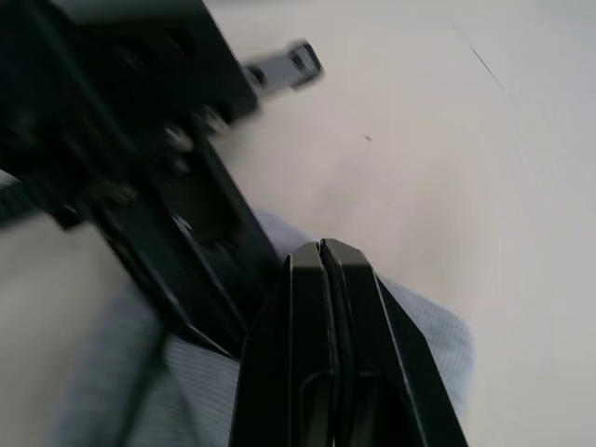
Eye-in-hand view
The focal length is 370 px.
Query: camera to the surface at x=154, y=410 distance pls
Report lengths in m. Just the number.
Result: 0.083
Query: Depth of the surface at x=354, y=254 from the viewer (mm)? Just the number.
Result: 85
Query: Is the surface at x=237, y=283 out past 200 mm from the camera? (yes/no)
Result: no
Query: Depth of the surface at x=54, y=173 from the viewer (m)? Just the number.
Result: 0.087
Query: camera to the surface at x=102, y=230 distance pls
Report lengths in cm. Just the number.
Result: 9.0
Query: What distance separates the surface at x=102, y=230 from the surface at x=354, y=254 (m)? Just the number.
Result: 0.062
